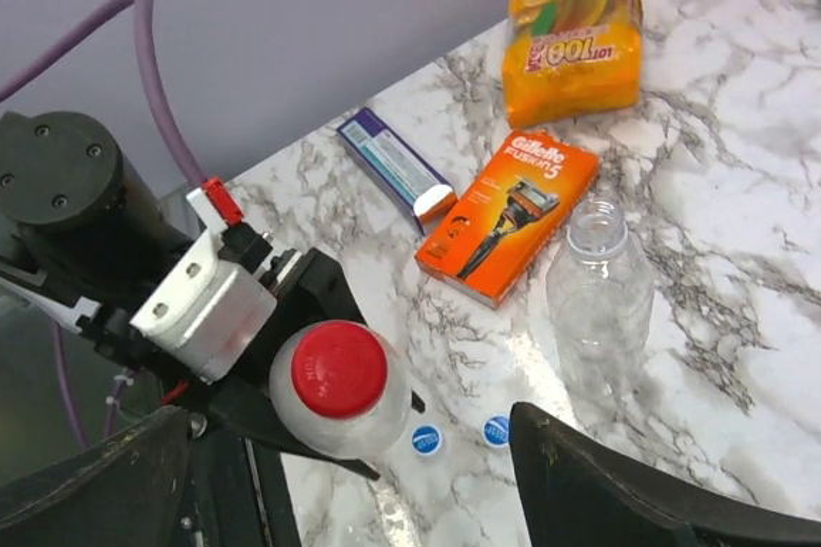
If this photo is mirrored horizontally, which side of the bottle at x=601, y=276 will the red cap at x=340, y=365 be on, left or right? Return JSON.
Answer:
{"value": "right"}
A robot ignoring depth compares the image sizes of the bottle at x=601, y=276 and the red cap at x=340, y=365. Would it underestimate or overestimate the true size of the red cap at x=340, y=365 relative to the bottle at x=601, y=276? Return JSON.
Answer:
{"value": "overestimate"}
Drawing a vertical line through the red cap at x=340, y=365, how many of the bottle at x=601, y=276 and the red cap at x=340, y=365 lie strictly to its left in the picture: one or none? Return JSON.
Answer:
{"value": "none"}
